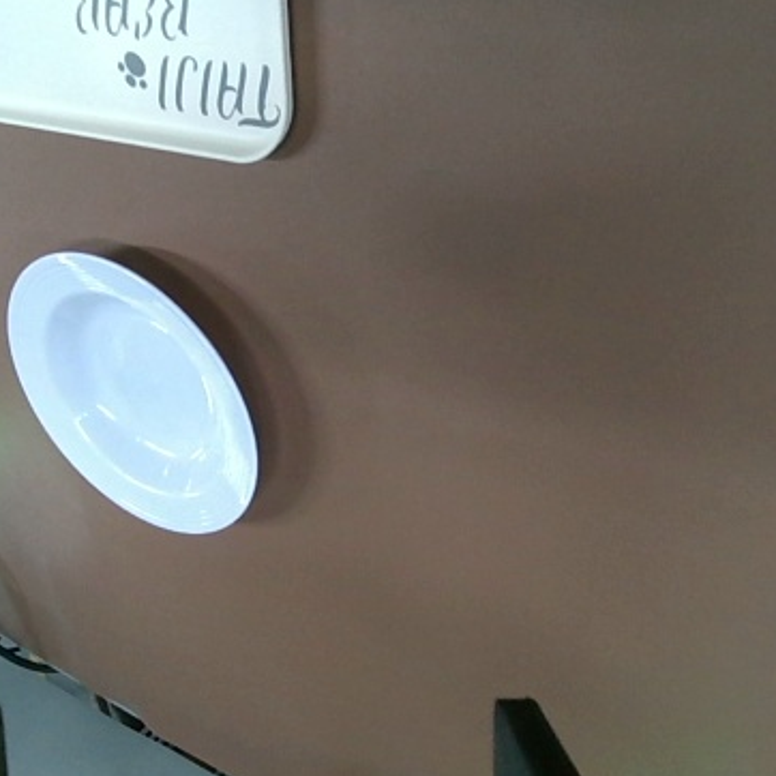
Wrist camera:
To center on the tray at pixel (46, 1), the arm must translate left.
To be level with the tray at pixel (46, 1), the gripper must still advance 327 mm.
